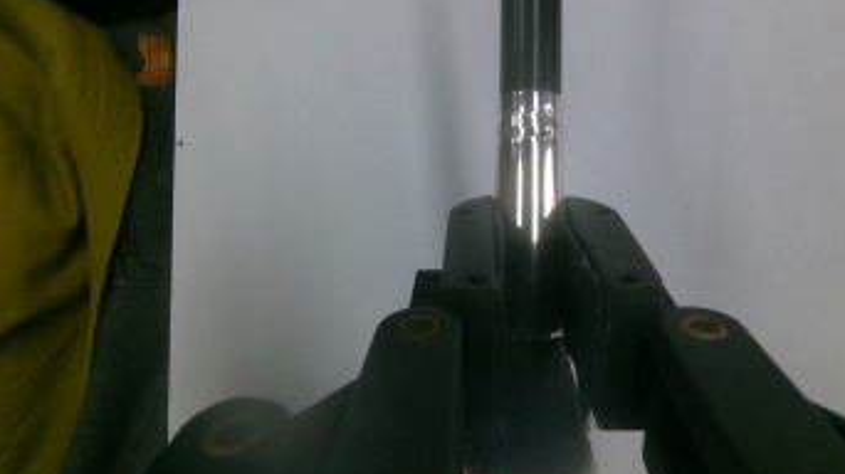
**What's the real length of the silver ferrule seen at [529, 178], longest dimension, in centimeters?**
It's about 2.3 centimeters long.

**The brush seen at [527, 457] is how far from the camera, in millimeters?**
Maybe 81 millimeters.

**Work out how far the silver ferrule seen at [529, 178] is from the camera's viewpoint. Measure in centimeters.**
Roughly 8.6 centimeters from the viewpoint.

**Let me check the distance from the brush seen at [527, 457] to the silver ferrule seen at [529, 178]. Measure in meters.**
Close to 0.043 meters.

